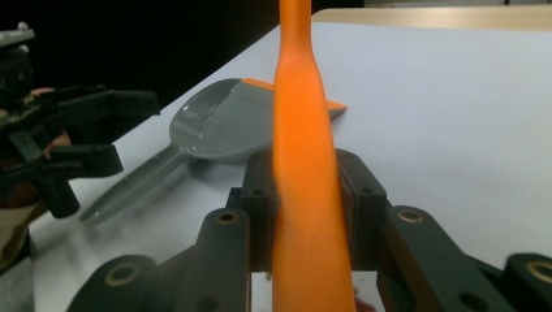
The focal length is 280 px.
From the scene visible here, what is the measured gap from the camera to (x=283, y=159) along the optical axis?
0.292 feet

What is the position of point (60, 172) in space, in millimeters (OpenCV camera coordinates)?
(-142, 11, 186)

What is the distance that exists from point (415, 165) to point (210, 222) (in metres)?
0.190

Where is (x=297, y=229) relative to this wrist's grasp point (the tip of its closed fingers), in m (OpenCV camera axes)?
(-0.003, 0.012, -0.034)

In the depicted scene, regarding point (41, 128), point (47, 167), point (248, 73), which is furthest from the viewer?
point (248, 73)

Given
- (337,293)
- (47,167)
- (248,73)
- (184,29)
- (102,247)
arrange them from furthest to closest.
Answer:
(184,29)
(248,73)
(102,247)
(47,167)
(337,293)

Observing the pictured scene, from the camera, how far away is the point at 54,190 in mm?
252

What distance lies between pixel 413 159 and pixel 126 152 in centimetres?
34.5

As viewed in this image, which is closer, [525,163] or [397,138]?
[525,163]

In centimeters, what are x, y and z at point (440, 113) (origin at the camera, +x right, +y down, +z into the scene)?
(14.3, -3.7, 24.2)

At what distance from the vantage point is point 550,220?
0.158 meters

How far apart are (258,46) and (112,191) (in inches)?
13.55

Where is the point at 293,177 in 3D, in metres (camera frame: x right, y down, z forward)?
(0.006, 0.006, 0.086)

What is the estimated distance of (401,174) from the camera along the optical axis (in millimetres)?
212

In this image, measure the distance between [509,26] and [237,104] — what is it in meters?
0.330

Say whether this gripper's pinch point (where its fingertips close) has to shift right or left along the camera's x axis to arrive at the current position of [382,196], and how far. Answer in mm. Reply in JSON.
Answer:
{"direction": "right", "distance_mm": 19}

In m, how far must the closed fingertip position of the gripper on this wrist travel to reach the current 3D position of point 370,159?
0.139

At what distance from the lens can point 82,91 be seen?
0.258 metres

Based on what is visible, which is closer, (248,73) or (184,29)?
(248,73)

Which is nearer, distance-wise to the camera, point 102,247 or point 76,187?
point 102,247

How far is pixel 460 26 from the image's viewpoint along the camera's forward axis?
35.5cm

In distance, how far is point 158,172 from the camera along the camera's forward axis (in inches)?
10.19

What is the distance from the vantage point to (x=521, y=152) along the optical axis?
7.56 inches

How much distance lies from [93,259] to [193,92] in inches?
10.56

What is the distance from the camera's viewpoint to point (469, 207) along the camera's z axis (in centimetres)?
17.8

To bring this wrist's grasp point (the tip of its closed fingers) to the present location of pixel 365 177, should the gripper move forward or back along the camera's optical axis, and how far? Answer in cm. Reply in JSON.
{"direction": "back", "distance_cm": 2.9}
